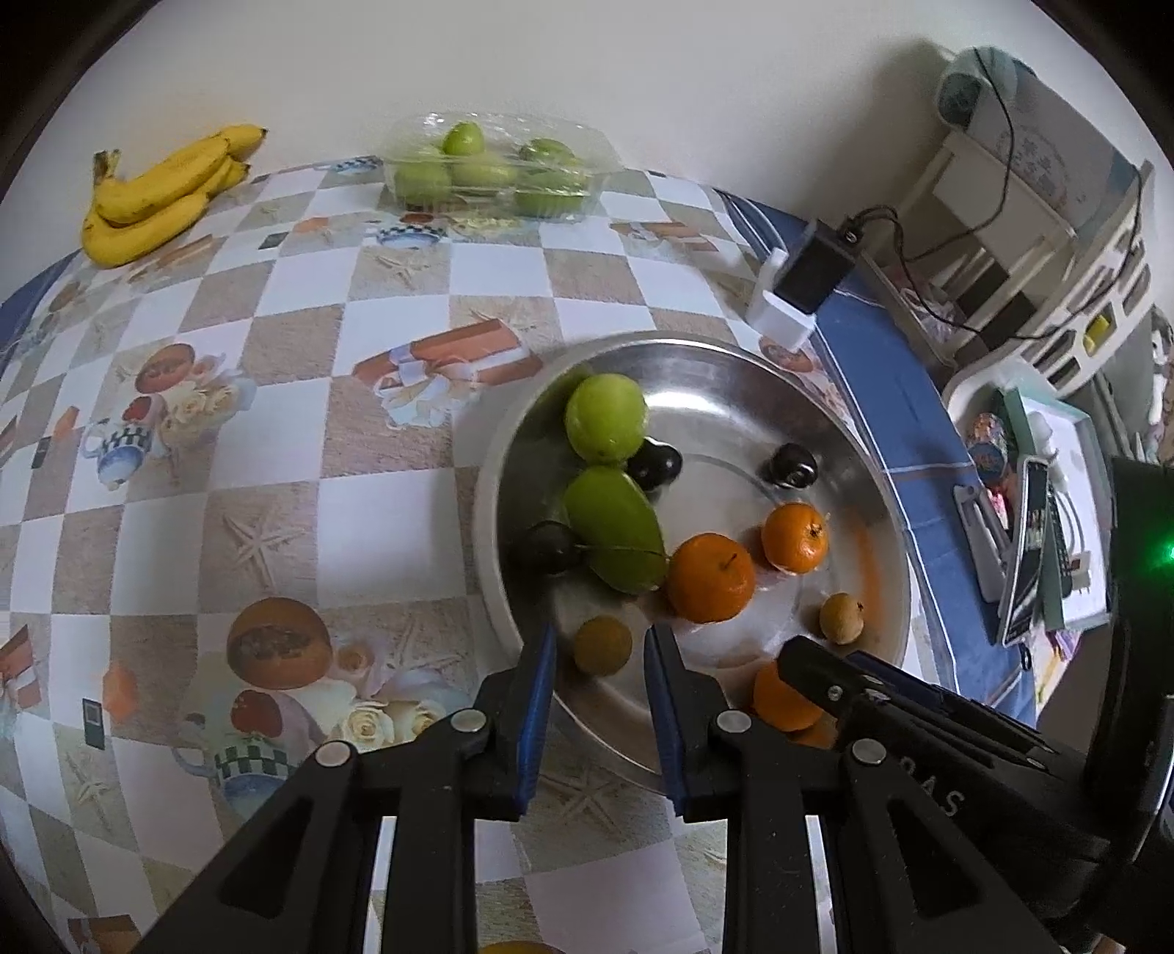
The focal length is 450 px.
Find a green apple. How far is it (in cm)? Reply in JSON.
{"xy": [467, 140], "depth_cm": 28.0}
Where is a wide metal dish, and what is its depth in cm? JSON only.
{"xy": [723, 405], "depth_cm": 25.5}
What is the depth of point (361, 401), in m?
0.20
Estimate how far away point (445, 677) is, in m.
0.17
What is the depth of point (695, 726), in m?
0.08
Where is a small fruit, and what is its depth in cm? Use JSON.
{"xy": [841, 614], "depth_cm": 20.4}
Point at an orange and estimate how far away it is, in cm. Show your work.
Position in the image: (711, 568)
Edges: (710, 533), (710, 621)
Apparent size = 621 - 533 = 88 px
Physical size ~ 3.8 cm
Distance from the camera = focal length * physical size / apparent size = 450 * 3.8 / 88 = 19.4 cm
